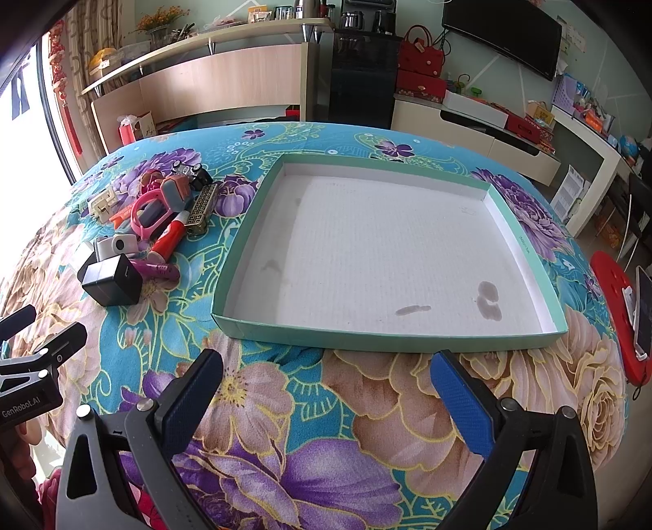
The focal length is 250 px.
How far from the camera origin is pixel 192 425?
0.232 ft

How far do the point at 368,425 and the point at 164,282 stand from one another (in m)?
0.205

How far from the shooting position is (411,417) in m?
0.138

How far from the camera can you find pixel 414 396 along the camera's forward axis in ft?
0.483

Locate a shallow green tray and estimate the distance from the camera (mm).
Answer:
(240, 326), 149 mm

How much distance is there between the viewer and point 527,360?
0.155 metres

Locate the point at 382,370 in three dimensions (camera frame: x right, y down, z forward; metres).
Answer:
(0.039, 0.061, 0.159)

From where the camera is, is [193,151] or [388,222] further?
[193,151]

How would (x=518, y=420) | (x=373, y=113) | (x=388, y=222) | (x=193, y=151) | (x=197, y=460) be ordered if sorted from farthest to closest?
(x=373, y=113)
(x=193, y=151)
(x=388, y=222)
(x=197, y=460)
(x=518, y=420)

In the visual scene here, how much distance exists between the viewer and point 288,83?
1.081 m

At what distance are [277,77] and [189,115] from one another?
653 millimetres

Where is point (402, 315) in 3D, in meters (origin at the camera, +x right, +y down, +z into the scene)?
(0.060, 0.027, 0.183)

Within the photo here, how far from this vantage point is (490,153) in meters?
1.132

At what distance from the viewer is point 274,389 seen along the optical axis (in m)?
0.149

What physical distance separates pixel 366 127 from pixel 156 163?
403mm

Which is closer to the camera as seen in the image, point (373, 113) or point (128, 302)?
point (128, 302)

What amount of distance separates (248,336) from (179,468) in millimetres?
109

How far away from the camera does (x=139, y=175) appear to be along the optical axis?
0.319 m

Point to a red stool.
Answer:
(620, 322)
